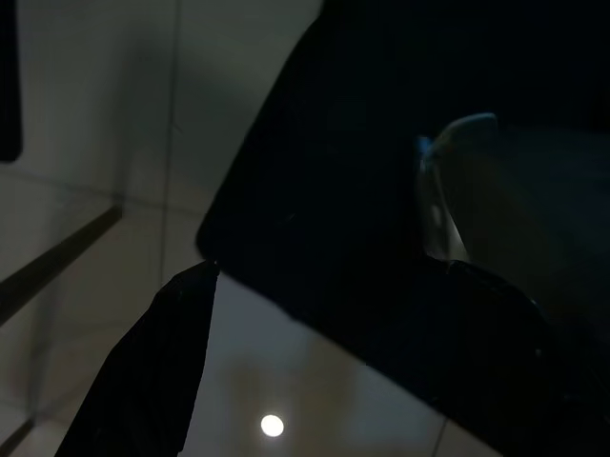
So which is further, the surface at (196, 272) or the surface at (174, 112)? the surface at (174, 112)
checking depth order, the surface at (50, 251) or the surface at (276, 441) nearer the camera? the surface at (50, 251)
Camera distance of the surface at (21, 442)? 0.933 meters
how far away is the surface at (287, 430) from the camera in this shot 0.827 meters
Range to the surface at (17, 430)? 0.925 meters
